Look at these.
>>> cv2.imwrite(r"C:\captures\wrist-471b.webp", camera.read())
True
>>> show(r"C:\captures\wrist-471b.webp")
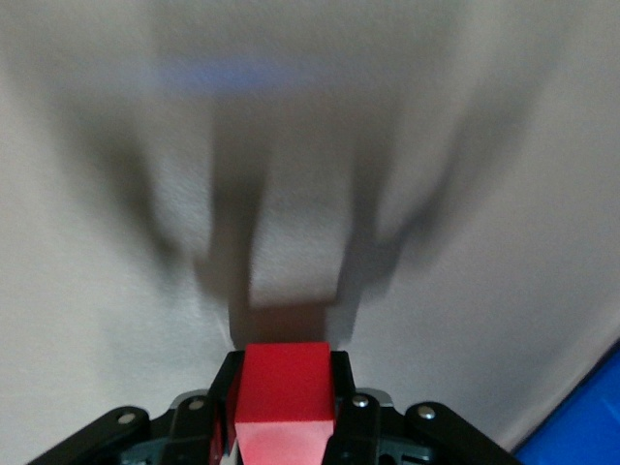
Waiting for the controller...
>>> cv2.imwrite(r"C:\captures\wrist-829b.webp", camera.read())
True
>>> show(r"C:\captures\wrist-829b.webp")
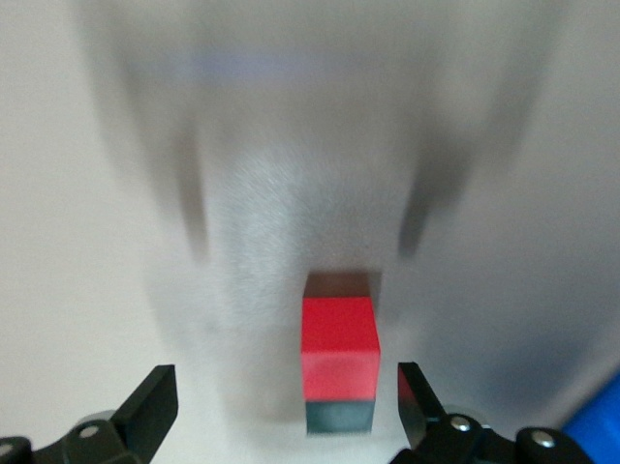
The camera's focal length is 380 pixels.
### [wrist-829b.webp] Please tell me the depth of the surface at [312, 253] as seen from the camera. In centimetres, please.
~17.8cm

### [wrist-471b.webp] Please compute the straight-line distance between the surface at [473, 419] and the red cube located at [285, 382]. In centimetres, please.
~15.0cm

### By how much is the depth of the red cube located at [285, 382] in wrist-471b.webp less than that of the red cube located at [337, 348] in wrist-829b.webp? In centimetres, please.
2.8cm

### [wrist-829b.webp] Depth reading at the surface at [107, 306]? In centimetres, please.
~19.3cm

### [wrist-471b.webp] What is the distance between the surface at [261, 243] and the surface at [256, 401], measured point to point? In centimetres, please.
~5.5cm

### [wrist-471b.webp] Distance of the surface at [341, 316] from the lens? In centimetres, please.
~15.9cm

